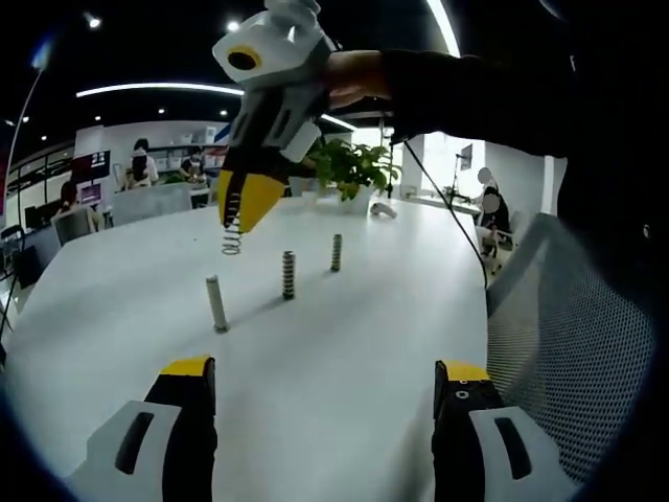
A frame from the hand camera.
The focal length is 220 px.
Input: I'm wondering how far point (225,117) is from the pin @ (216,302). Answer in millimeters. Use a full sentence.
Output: The 3D distance between the pin @ (216,302) and point (225,117) comes to 5173 millimeters.
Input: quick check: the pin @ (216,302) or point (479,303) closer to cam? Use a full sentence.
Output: Comparing the pin @ (216,302) and point (479,303), the smaller distance from the camera belongs to the pin @ (216,302).
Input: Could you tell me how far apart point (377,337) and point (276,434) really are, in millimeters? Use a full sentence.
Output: From point (377,337) to point (276,434) it is 134 millimeters.
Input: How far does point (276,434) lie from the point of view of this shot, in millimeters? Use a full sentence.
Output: Measured from the camera, point (276,434) is 104 millimeters away.
